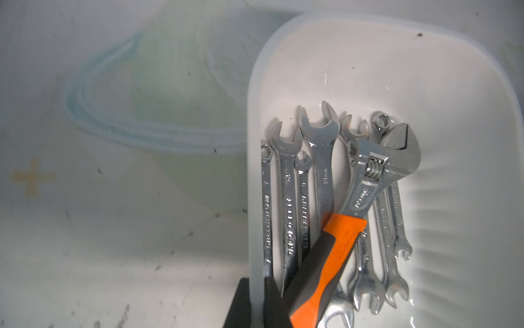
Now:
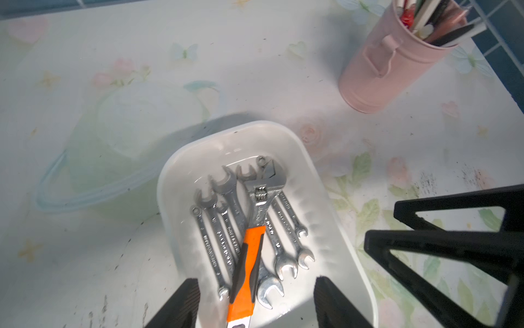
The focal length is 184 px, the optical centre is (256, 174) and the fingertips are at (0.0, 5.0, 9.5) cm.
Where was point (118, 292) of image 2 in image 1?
[148, 308]
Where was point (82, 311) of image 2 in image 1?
[85, 315]
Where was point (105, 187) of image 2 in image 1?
[180, 128]
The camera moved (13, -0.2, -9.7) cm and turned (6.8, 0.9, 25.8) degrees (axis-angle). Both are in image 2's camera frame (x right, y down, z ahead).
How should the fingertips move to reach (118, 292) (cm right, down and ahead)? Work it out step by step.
Match in image 1: (148, 308)
Lens distortion: small
Corrected for the turn = (148, 308) rotated by (-6.8, -0.9, -25.8) degrees = (214, 386)
Parallax in x = 214 − 118 = 96 px
Pixels from centre = 214 − 256 = -42 px
Depth = (focal length × move right − pixels from centre × move ahead) / parallax = (184 × 13 − (-42) × (-9.7)) / 96 = (2392 − 407.4) / 96 = 1984.6 / 96 = 20.7 cm
Right of the camera ≈ -15.6 cm
Down from the camera ≈ 12.4 cm
Offset = (right, down, depth) − fingertips = (-15.6, 12.4, 20.7) − (0.0, 5.0, 9.5) = (-15.6, 7.4, 11.2) cm
Between the fingers? no
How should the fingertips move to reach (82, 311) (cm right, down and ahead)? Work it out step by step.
Match in image 1: (85, 315)
Lens distortion: small
Corrected for the turn = (85, 315) rotated by (-6.8, -0.9, -25.8) degrees = (152, 429)
Parallax in y = 429 − 311 = 118 px
Pixels from centre = 429 − 174 = 255 px
Depth = (focal length × move down − pixels from centre × move ahead) / parallax = (184 × (-0.2) − 255 × (-9.7)) / 118 = (-36.8 − (-2473.5)) / 118 = 2436.7 / 118 = 20.6 cm
Right of the camera ≈ -19.6 cm
Down from the camera ≈ 14.4 cm
Offset = (right, down, depth) − fingertips = (-19.6, 14.4, 20.6) − (0.0, 5.0, 9.5) = (-19.6, 9.4, 11.1) cm
Between the fingers? no
